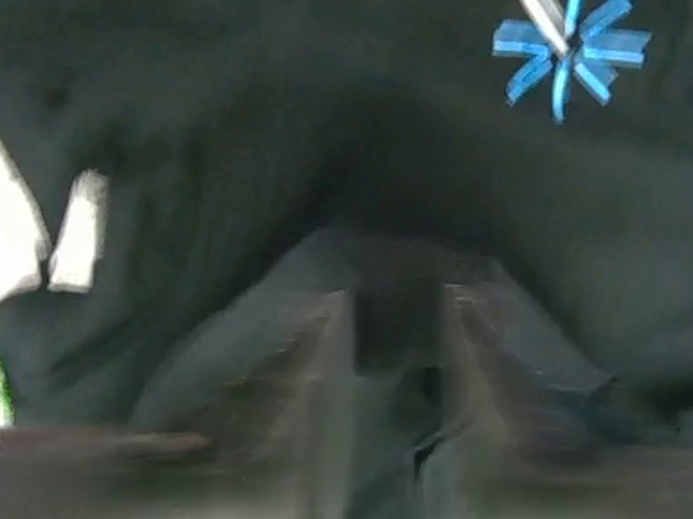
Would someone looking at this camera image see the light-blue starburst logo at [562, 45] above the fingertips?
yes

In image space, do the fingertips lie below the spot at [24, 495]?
no

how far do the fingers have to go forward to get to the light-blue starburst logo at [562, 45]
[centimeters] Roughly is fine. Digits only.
13

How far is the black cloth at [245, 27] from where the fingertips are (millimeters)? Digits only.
136

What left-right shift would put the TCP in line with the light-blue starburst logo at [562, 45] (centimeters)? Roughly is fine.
right 6

